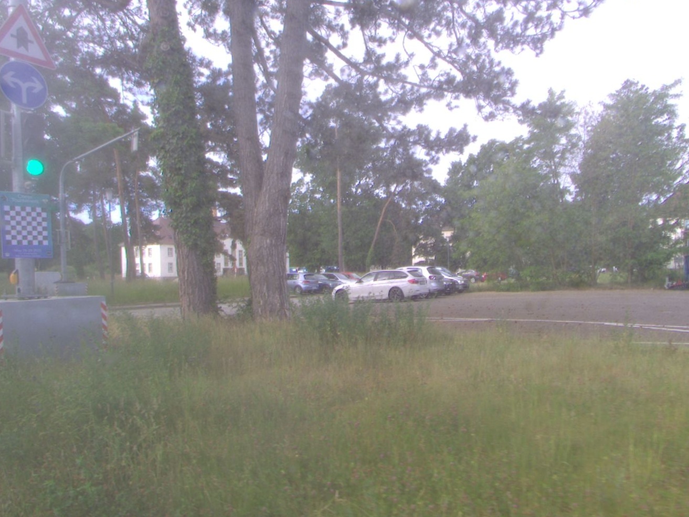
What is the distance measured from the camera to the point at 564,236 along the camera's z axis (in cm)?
2604

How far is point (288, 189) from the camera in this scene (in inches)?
407

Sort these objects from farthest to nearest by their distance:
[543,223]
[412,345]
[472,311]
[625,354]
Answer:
[543,223] → [472,311] → [412,345] → [625,354]

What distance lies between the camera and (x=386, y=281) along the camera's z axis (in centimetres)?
2263

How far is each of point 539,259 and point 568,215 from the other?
299 centimetres

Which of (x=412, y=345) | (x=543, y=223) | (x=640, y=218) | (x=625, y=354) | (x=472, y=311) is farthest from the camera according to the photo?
(x=543, y=223)

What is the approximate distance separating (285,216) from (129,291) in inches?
742

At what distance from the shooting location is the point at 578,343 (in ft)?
23.9

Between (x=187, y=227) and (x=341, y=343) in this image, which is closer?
(x=341, y=343)

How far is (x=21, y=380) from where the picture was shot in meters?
5.20

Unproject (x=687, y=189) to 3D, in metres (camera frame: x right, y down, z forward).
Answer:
(15.90, -3.07, 23.29)

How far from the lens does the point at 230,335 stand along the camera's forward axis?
7.76 metres

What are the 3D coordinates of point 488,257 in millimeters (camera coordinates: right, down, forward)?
(8133, -49, 28703)

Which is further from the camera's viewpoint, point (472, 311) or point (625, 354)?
point (472, 311)

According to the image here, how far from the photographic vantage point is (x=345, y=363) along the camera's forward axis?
20.6 feet

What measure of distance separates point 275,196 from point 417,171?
6.48 metres

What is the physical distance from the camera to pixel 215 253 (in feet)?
32.9

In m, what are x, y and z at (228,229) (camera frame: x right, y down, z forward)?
(-8.08, -1.92, 36.50)

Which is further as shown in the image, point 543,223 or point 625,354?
point 543,223

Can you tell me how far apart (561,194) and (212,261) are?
22884mm

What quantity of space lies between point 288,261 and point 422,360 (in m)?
4.68

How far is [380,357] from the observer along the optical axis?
634cm

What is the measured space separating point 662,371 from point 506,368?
5.15 feet
